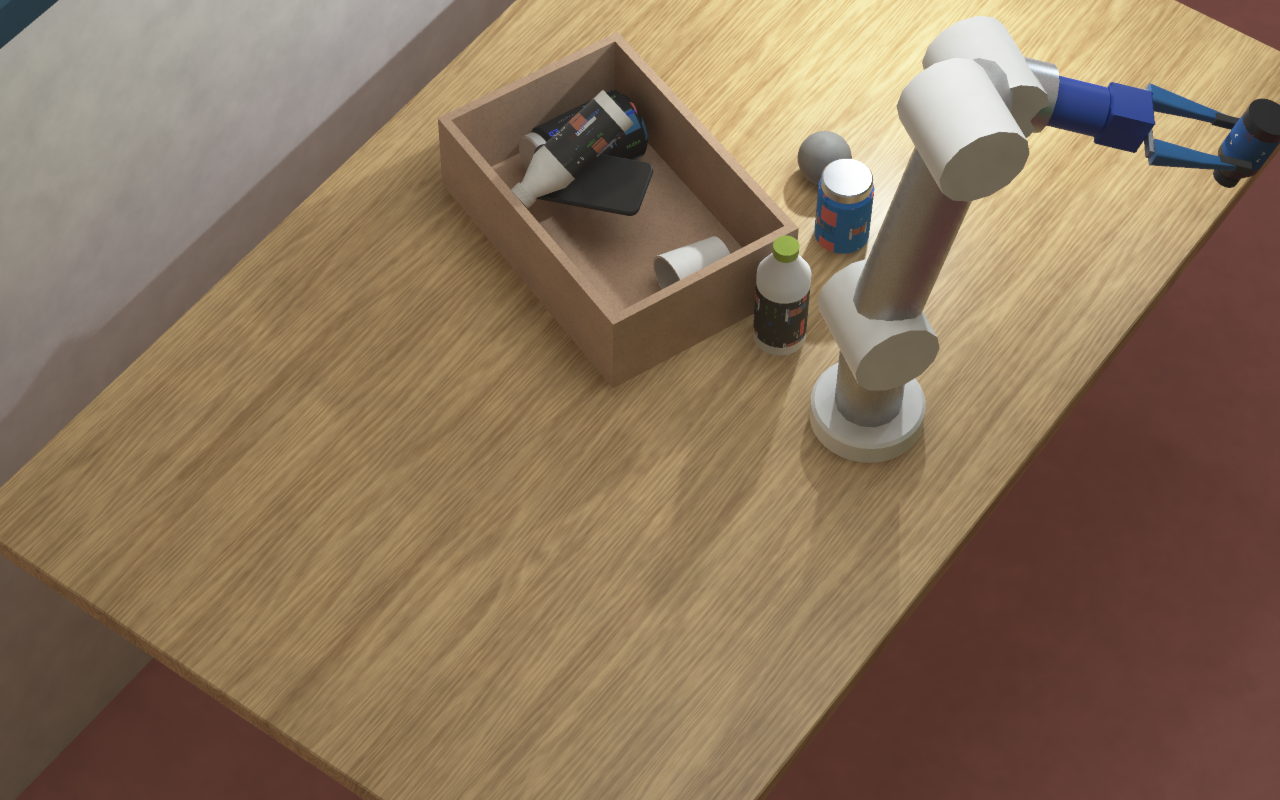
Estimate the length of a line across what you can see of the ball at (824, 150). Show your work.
Real size: about 6.4 cm
Opposite edges: (800, 170), (842, 138)
Size in the image = sqrt((842 - 800)^2 + (170 - 138)^2) = 53 px
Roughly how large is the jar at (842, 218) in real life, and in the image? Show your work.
Real size: about 11.5 cm
Opposite edges: (839, 252), (849, 159)
Size in the image = sqrt((849 - 839)^2 + (252 - 159)^2) = 94 px
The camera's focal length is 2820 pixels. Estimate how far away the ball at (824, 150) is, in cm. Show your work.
Distance = focal length * real size / size in the image = 2820 * 6.4 / 53 = 340.5 cm
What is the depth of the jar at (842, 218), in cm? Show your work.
Distance = focal length * real size / size in the image = 2820 * 11.5 / 94 = 345.0 cm
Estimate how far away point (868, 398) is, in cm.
318.2
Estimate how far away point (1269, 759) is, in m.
3.968
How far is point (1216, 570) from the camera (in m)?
4.158
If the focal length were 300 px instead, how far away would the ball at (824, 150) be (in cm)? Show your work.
Distance = focal length * real size / size in the image = 300 * 6.4 / 53 = 36.2 cm
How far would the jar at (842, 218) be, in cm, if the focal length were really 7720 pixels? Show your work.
Distance = focal length * real size / size in the image = 7720 * 11.5 / 94 = 944.5 cm
